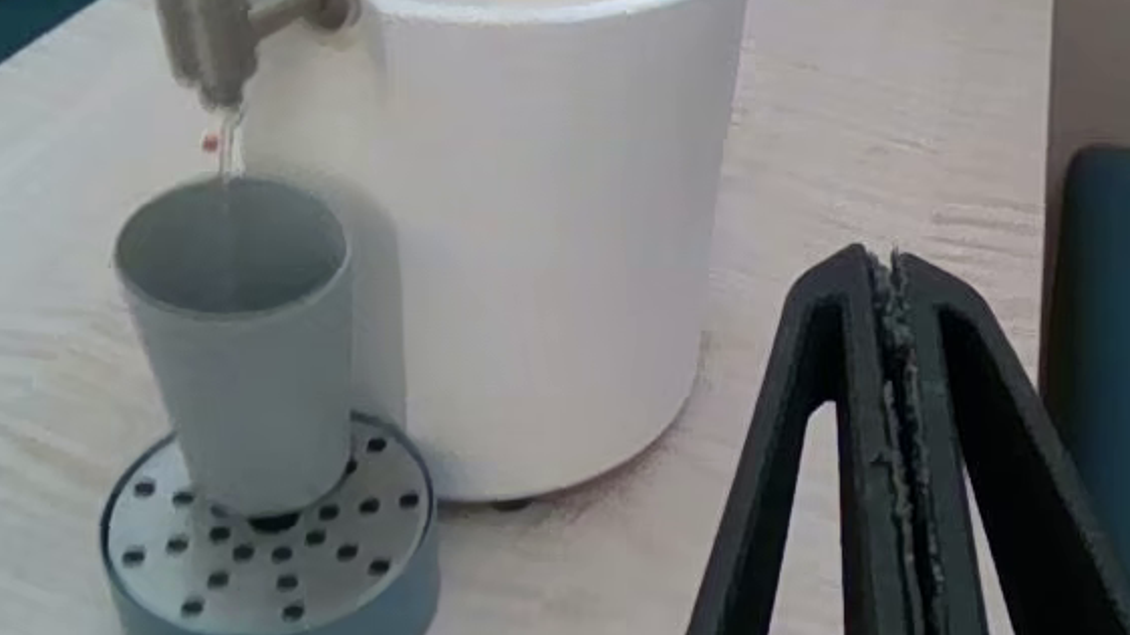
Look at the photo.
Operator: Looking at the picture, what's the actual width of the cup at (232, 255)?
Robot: 69 mm
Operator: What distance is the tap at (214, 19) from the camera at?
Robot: 394 mm
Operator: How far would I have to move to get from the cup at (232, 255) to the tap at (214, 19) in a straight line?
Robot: 110 mm
